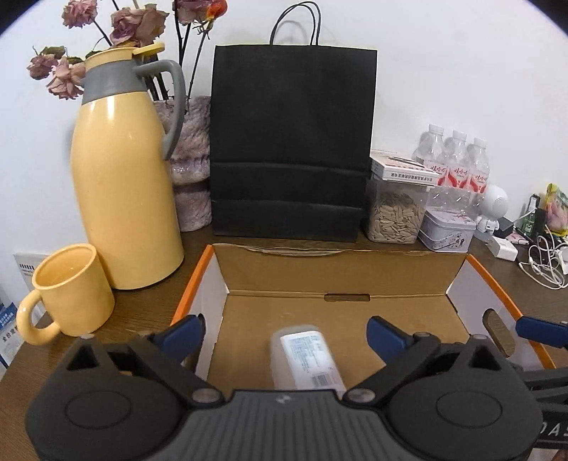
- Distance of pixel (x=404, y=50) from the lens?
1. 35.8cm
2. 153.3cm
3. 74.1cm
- 1
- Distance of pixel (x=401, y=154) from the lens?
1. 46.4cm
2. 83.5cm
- 1
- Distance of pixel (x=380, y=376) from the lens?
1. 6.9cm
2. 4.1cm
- 1
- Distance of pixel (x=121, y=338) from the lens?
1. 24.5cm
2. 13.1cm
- 1
